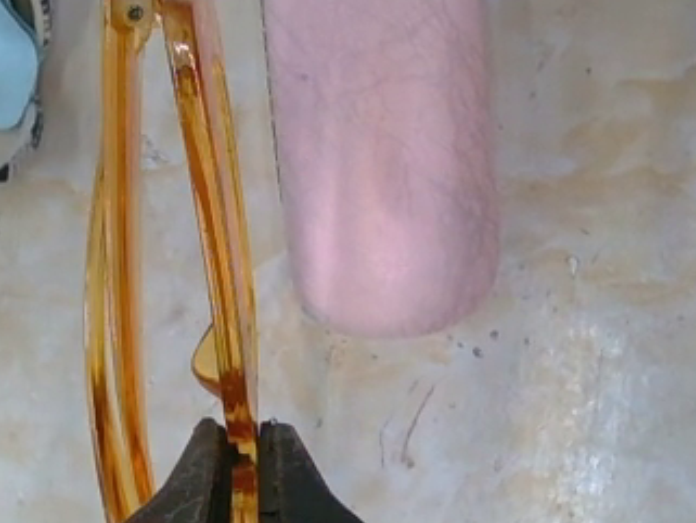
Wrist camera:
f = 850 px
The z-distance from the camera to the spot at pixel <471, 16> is 9.5 inches.
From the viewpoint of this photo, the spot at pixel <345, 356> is 10.6 inches away.
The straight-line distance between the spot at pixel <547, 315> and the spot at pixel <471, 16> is 3.6 inches.
